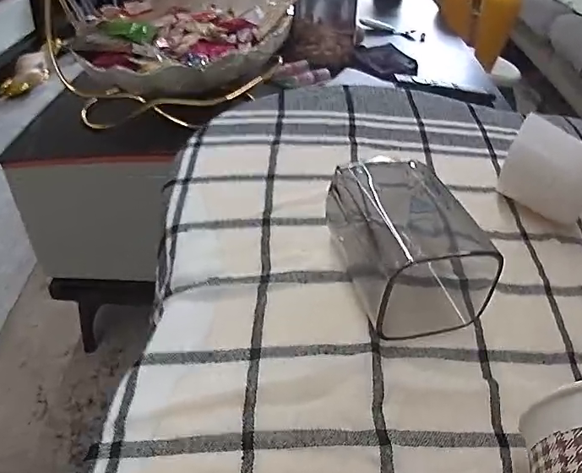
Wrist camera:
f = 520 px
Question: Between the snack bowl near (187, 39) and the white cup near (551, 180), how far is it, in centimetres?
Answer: 47.7 cm

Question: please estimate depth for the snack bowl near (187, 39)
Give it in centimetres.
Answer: 63.1 cm

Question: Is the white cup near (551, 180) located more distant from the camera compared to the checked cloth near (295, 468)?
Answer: Yes

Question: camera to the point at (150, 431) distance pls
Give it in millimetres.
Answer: 216 mm

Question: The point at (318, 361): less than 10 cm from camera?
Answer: No

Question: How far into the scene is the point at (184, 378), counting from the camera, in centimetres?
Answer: 23.9 cm

